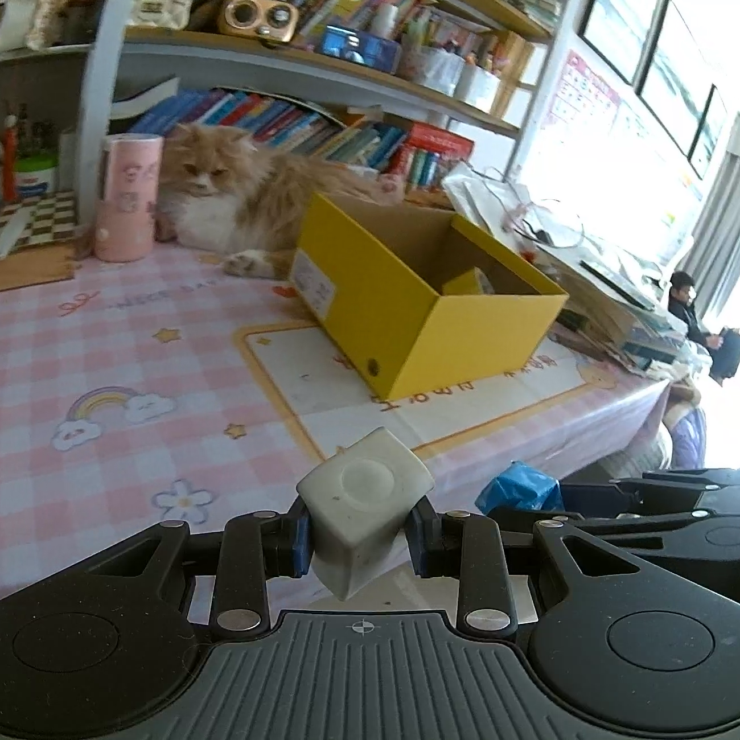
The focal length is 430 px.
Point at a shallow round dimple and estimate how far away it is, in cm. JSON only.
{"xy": [366, 480], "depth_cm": 12.1}
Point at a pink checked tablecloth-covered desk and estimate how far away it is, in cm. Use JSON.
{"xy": [50, 353], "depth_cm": 30.8}
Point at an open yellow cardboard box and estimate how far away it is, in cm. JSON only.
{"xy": [420, 308], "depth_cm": 33.0}
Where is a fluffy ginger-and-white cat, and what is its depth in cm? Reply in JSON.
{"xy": [227, 194], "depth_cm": 53.6}
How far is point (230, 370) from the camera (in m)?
0.36
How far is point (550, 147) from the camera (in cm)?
134.9
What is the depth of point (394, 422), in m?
0.37
